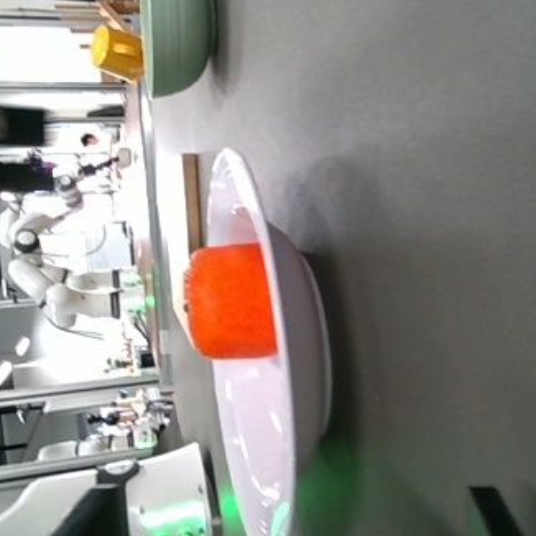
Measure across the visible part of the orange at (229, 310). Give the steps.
Real size ≈ 5.8 cm
Edges: (222, 246), (235, 357)
Apparent size = √((235 - 222)² + (357 - 246)²) = 112 px
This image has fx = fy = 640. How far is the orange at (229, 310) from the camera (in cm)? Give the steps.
Distance from the camera = focal length × real size / apparent size = 640 × 5.8 / 112 = 33.1 cm
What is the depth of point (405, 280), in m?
0.217
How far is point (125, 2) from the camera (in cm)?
115.3
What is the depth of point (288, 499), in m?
0.254
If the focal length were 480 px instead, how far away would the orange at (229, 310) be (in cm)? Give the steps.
Distance from the camera = focal length × real size / apparent size = 480 × 5.8 / 112 = 24.9 cm
